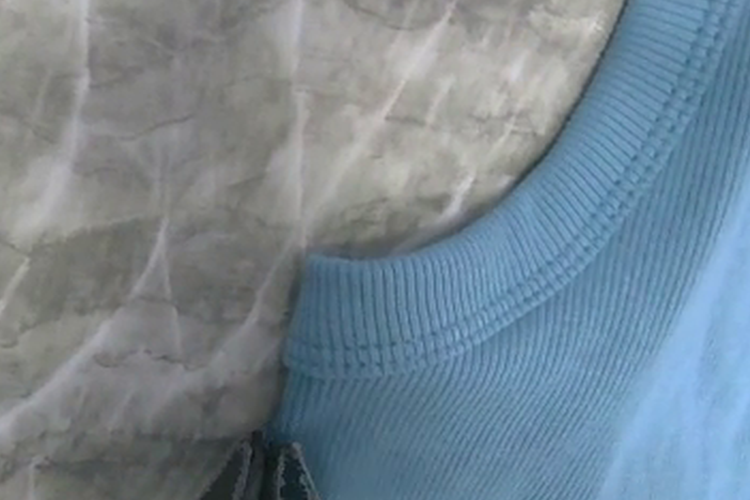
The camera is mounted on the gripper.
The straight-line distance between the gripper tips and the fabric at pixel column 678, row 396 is 9.3 cm.
